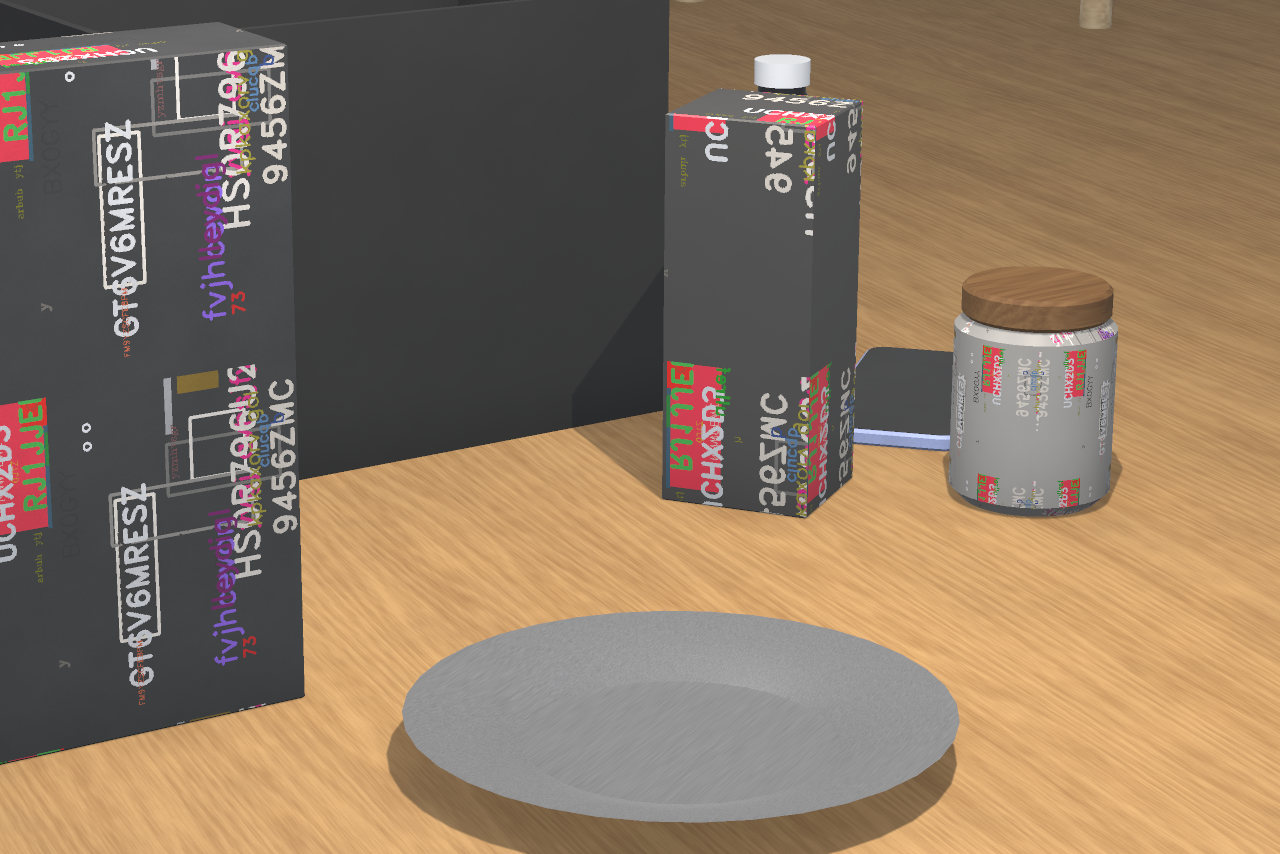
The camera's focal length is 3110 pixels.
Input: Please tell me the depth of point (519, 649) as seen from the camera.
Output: Point (519, 649) sits about 1.24 m away.
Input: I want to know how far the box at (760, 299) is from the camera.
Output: Roughly 1.42 m.
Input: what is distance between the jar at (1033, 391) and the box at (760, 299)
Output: Best guess: 0.13 m.
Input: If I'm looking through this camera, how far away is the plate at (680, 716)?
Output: I'd say 1.20 m.
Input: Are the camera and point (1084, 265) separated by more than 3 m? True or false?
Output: false
